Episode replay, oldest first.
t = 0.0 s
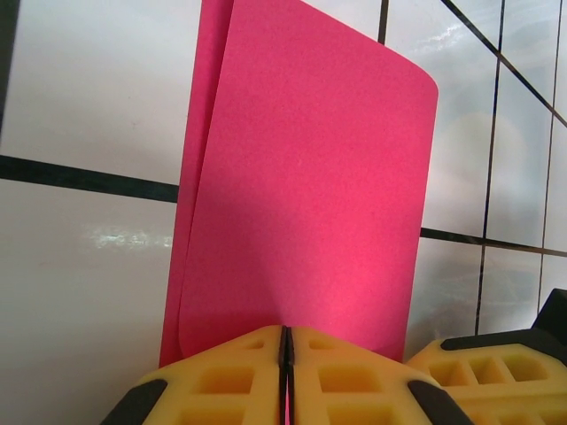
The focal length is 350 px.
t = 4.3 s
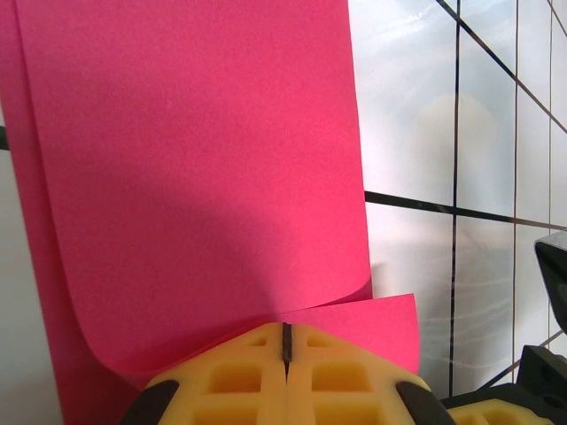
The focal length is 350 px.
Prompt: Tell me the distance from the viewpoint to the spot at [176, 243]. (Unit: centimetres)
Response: 8

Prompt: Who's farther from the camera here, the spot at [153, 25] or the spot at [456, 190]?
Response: spot at [456, 190]

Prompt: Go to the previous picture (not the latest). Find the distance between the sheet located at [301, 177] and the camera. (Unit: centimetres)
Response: 10

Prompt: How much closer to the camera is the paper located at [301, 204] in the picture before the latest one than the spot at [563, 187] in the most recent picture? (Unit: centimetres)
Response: 25

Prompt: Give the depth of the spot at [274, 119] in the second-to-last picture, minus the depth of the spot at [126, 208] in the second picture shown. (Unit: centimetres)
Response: 2

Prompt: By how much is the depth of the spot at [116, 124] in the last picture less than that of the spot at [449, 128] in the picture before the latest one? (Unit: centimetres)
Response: 8

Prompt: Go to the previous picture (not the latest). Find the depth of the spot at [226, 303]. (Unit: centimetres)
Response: 9

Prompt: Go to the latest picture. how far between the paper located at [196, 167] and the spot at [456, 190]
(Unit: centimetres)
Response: 15

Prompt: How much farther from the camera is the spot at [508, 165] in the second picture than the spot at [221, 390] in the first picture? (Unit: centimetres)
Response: 16

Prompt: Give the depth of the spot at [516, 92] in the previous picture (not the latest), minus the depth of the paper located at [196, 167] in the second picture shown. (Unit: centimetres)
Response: 12

